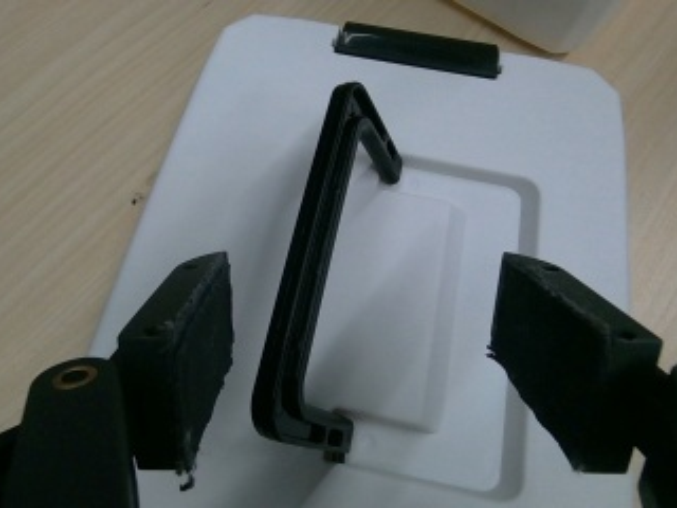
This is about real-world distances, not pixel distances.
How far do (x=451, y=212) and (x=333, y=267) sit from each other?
0.05 metres

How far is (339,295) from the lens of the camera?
0.520 feet

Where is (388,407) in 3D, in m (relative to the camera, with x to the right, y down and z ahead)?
(0.016, 0.049, 0.146)

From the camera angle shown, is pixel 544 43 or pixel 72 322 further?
pixel 544 43

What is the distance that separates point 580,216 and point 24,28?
282 millimetres

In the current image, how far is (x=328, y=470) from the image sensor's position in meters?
0.14

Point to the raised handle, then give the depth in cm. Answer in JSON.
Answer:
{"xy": [314, 284], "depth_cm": 12.0}

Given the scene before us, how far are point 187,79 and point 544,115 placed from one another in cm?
16.4

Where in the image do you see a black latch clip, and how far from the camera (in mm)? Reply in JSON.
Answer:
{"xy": [422, 47], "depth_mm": 194}

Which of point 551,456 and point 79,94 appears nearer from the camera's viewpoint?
point 551,456

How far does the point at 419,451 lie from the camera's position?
0.468 ft

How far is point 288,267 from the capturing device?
117 millimetres

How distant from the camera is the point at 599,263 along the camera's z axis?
164 millimetres

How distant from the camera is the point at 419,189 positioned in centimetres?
17.8

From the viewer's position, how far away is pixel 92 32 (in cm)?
23.3

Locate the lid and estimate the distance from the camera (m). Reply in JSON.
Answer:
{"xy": [529, 210], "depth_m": 0.173}

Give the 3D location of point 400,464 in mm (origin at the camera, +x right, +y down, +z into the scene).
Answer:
(19, 65, 141)

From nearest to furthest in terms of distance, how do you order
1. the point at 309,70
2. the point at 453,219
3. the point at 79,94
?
the point at 453,219 < the point at 309,70 < the point at 79,94

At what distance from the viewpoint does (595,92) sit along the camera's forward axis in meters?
0.19
